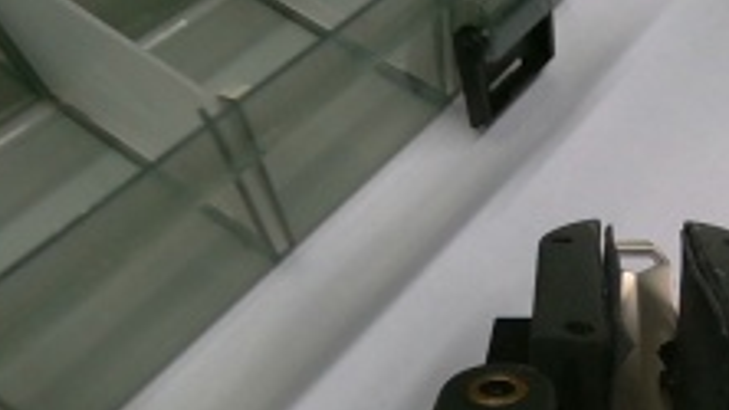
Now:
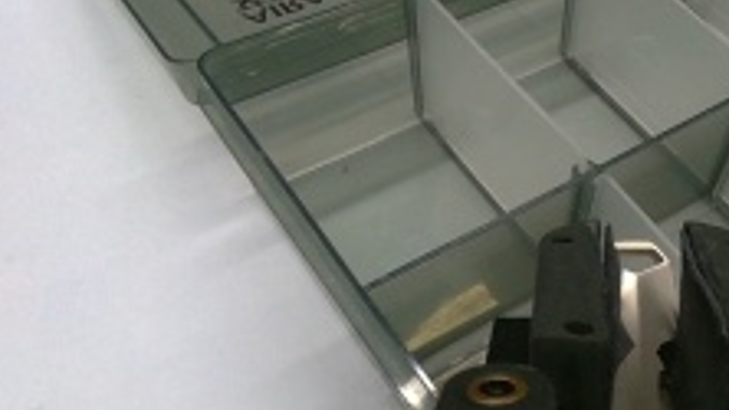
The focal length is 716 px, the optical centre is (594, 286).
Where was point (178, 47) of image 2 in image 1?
out of view
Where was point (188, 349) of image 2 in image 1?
out of view
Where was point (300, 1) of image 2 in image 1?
out of view
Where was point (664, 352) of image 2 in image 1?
on the gripper
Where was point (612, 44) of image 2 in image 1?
out of view
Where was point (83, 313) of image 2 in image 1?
out of view
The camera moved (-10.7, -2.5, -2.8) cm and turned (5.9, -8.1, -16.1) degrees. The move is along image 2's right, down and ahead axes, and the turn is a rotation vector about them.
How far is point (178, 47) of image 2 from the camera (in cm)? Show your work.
In image 1: out of view, so can't triangulate
Estimated depth ≈ 16.8 cm
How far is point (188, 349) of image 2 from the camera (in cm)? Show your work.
In image 1: out of view, so can't triangulate
Estimated depth ≈ 15.0 cm
